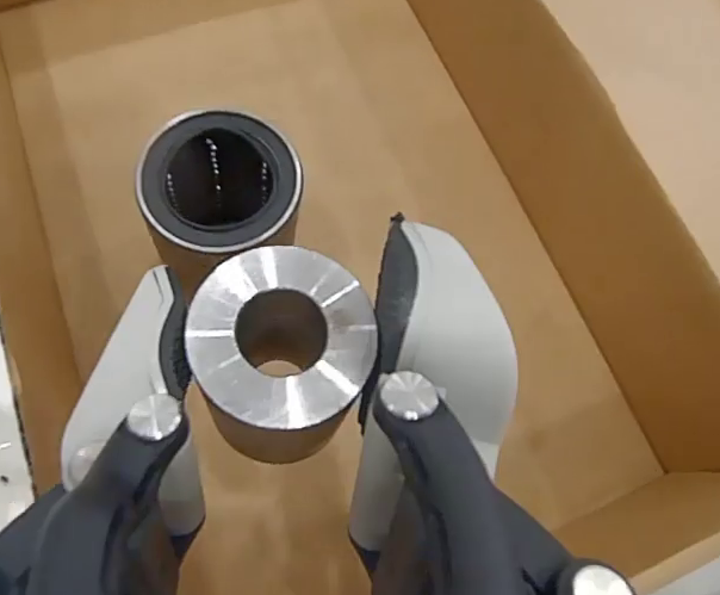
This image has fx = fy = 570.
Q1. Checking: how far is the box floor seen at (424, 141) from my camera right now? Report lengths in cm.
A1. I'd estimate 25.9 centimetres.

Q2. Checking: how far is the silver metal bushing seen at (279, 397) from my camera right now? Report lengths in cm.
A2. I'd estimate 10.4 centimetres.

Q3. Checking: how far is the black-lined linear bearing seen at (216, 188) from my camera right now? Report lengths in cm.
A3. I'd estimate 18.6 centimetres.

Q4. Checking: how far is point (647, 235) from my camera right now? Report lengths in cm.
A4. I'd estimate 20.3 centimetres.

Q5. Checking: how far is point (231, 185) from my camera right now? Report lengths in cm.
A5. I'd estimate 18.5 centimetres.

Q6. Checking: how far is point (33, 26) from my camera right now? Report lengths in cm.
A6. I'd estimate 25.0 centimetres.

